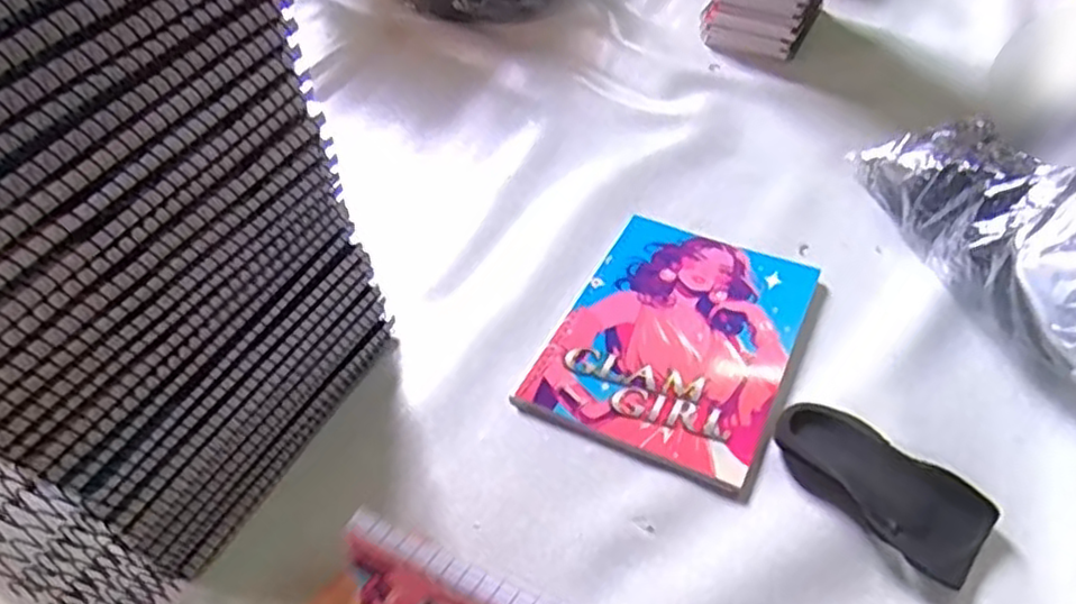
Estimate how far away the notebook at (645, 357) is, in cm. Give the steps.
Edges: (562, 319), (780, 407)
Actual size ≈ 16.0 cm
Size in the image = √((780 − 562)² + (407 − 319)²) = 235 px
Focal length ≈ 760 px
Distance from the camera = focal length × actual size / size in the image = 760 × 16.0 / 235 = 51.7 cm
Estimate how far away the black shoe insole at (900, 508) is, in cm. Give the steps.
Edges: (778, 417), (979, 551)
Actual size ≈ 13.7 cm
Size in the image = √((979 − 778)² + (551 − 417)²) = 242 px
Distance from the camera = focal length × actual size / size in the image = 760 × 13.7 / 242 = 43.0 cm
